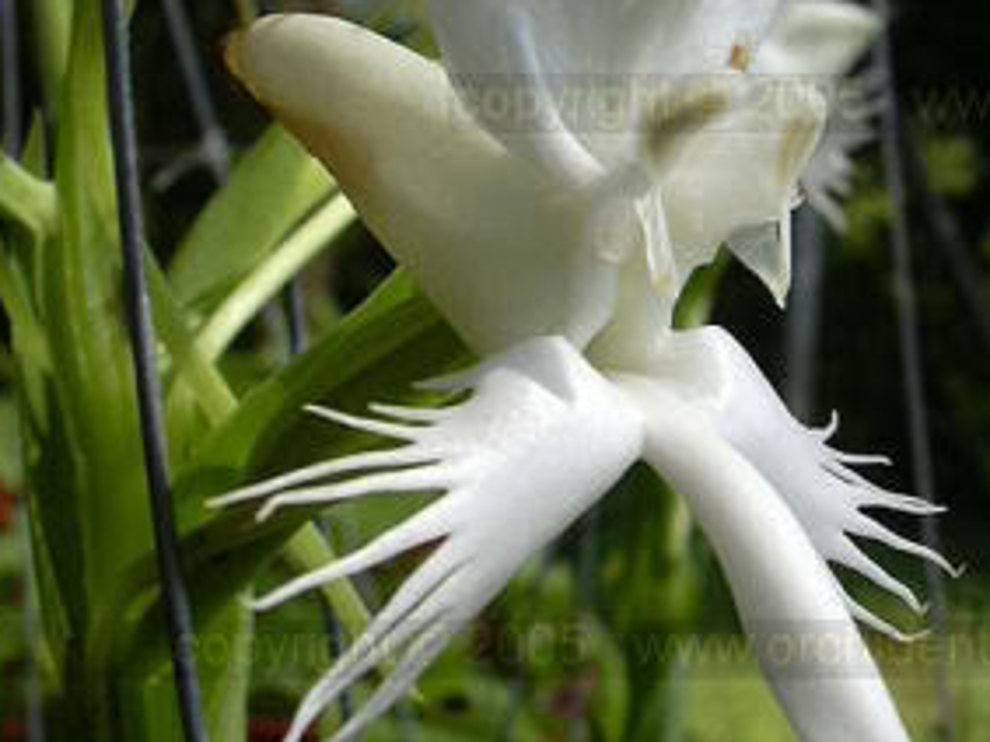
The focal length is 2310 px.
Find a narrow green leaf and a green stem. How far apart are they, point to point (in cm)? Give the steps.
Narrow green leaf: pixel (246, 218), depth ≈ 17.5 cm
Green stem: pixel (274, 274), depth ≈ 17.3 cm
Gap across the image ≈ 0.5 cm
Depth gap = 17.5 - 17.3 = 0.2 cm
Total distance = √(gap across the image² + depth gap²) = √(0.5² + 0.2²) = 0.5 cm
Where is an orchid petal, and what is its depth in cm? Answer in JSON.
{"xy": [477, 516], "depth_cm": 13.6}
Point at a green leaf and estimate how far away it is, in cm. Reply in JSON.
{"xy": [278, 446], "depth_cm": 15.1}
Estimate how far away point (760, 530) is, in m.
0.141
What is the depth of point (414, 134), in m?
0.143
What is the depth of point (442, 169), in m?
0.143
